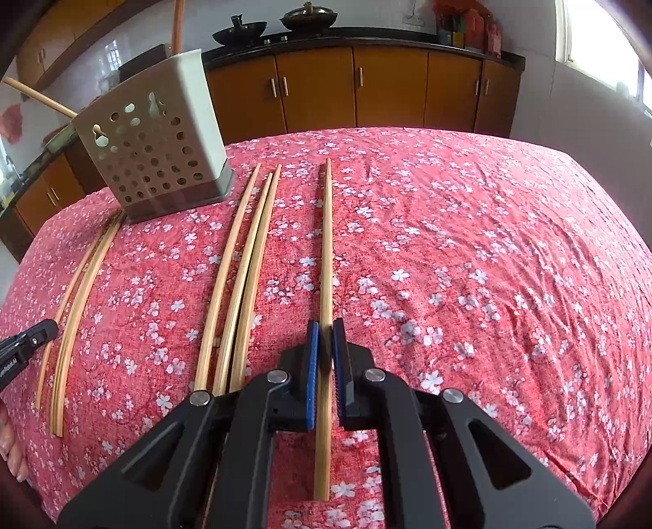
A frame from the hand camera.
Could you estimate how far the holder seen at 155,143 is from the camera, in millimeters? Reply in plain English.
It's roughly 157 mm from the lens.
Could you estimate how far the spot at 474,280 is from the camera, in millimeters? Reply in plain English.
It's roughly 141 mm from the lens.
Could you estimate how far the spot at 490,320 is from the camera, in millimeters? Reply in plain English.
It's roughly 122 mm from the lens.
